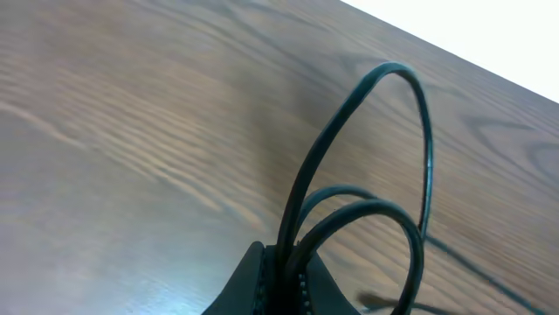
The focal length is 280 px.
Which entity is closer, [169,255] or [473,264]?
[169,255]

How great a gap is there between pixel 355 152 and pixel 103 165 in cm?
29.3

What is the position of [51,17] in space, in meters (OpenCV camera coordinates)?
(-0.288, -0.175, 0.350)

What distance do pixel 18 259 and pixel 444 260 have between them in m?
0.454

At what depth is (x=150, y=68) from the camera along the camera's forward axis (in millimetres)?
351

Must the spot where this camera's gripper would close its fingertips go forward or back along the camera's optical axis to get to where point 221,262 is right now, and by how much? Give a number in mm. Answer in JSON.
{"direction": "forward", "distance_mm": 204}

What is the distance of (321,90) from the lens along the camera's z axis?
1.241 ft

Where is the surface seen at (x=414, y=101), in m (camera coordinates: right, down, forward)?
(0.186, -0.078, 0.395)

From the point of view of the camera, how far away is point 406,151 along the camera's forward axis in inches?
14.59

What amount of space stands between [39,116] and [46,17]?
0.441 ft

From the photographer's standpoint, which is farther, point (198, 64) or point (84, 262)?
point (198, 64)

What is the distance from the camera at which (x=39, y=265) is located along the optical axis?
273 millimetres

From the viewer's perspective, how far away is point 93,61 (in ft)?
1.122

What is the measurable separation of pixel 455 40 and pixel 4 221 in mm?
592

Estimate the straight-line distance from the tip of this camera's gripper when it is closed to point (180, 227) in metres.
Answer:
0.237

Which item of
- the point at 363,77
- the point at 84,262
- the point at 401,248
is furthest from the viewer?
the point at 363,77

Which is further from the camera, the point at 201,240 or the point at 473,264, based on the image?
the point at 473,264

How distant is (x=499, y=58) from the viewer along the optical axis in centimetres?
40.5

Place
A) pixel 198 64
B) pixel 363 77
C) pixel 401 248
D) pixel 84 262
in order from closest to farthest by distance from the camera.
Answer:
pixel 84 262
pixel 401 248
pixel 198 64
pixel 363 77

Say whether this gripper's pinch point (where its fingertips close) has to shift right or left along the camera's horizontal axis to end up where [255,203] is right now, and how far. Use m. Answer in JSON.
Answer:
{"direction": "left", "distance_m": 0.029}

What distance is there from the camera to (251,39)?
0.385 meters

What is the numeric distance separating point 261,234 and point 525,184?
1.197 ft

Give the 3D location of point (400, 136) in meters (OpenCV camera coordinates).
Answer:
(0.158, -0.029, 0.376)

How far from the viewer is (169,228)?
0.301m

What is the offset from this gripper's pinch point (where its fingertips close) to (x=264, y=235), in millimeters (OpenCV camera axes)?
(-18, 52, 218)

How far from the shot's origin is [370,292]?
0.313 m

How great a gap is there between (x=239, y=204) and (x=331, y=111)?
0.167 metres
